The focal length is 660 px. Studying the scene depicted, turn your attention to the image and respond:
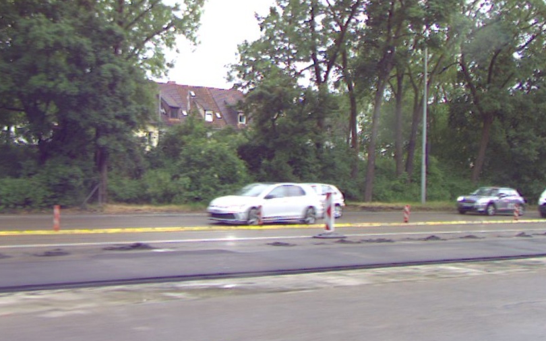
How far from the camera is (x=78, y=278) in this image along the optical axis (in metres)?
9.34

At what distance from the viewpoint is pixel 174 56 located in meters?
52.3

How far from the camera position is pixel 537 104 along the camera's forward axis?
4459 centimetres

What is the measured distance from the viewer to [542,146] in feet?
150

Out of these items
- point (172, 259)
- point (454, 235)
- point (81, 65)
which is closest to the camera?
point (172, 259)

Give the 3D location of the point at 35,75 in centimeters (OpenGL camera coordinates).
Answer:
(-847, 330, -2282)

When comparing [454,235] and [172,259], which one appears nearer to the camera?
[172,259]

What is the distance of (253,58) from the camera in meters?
40.1

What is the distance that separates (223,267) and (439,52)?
32.6 metres

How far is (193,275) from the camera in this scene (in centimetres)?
1051

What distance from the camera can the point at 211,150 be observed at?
30.7 metres

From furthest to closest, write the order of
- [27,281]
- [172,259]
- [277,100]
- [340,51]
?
[340,51]
[277,100]
[172,259]
[27,281]

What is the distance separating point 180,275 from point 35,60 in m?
15.0

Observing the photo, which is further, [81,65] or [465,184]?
[465,184]

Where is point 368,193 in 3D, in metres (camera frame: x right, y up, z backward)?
(5.01, -1.24, -38.20)

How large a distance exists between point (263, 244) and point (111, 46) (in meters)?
15.4

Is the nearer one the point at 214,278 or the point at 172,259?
the point at 214,278

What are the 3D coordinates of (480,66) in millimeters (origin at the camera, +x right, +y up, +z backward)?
(13711, 6831, -49515)

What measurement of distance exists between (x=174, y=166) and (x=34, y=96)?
25.6ft

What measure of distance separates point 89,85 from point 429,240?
12981 mm

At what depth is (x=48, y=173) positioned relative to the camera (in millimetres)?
24217

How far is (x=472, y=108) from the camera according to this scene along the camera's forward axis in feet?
157

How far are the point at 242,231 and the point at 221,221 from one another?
2912mm
